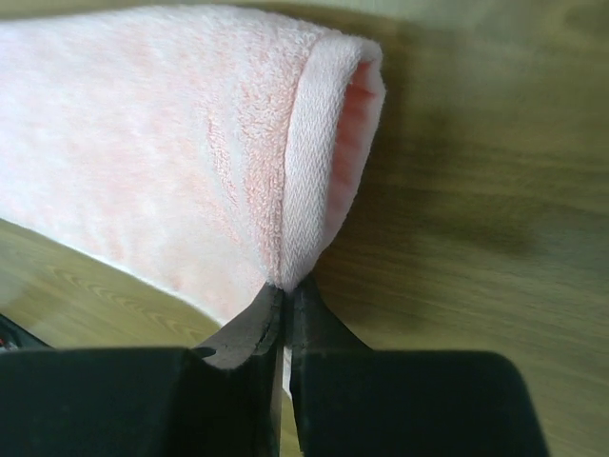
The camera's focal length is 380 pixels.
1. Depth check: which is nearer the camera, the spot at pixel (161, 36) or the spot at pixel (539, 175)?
The spot at pixel (539, 175)
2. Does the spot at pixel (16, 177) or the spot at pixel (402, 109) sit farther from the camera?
The spot at pixel (16, 177)
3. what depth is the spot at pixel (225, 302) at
Around 24.6 centimeters
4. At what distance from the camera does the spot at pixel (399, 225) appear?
Around 16.8 centimeters
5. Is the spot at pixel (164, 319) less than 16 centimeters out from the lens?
No
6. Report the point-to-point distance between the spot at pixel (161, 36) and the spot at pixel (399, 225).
Around 14.3 centimeters
